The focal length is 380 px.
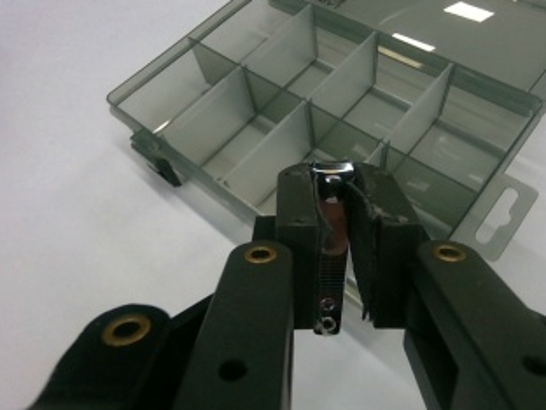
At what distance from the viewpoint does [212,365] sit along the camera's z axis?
5.1 cm

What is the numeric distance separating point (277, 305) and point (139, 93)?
0.648 ft

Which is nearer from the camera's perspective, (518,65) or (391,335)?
(391,335)

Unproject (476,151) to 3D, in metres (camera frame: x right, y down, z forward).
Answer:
(0.117, -0.031, 0.209)

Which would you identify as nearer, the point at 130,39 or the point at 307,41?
the point at 307,41

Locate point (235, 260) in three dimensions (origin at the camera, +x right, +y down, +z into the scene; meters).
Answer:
(-0.007, 0.011, 0.074)

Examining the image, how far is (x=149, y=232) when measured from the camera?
8.76 inches

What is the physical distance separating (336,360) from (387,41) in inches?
6.70

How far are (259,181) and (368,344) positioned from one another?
0.097m

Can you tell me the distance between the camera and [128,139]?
26.0 centimetres

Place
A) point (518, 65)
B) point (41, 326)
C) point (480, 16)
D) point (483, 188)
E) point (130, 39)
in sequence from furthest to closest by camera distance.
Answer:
point (130, 39)
point (480, 16)
point (518, 65)
point (41, 326)
point (483, 188)

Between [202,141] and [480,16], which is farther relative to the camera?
[480,16]

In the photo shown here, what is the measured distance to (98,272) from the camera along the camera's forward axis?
0.216 meters

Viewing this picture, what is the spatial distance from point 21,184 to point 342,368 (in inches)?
8.99

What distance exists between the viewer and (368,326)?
17.5cm

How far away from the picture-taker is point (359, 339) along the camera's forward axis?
0.569 feet

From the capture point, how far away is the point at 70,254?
0.225 m

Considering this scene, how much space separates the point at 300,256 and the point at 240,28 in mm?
206

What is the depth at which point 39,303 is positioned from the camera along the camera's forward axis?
213 millimetres

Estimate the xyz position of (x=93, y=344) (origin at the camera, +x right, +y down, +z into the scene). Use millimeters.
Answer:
(-27, 21, 59)

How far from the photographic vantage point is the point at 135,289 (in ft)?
0.679

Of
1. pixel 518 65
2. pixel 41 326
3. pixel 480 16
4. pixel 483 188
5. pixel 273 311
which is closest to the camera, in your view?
pixel 273 311

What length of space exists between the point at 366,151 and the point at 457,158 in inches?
2.40
